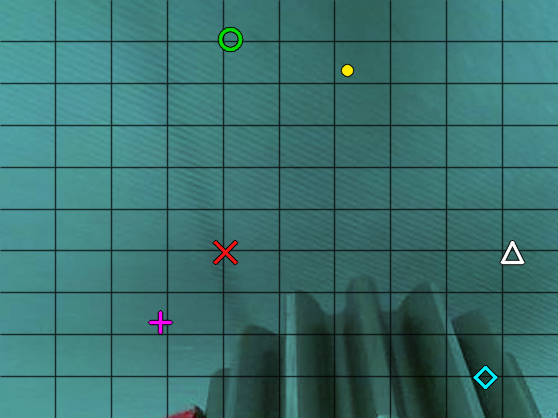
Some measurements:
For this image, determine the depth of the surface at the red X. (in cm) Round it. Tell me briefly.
Around 13 centimeters.
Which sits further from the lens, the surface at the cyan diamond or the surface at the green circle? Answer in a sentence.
The surface at the green circle lies farther out.
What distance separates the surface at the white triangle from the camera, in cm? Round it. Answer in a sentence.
That's 13 centimeters.
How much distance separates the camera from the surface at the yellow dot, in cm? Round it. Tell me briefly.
12 centimeters.
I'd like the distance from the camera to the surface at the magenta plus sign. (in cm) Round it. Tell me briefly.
Close to 14 centimeters.
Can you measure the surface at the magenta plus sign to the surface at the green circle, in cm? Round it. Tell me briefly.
Looks like 6 centimeters.
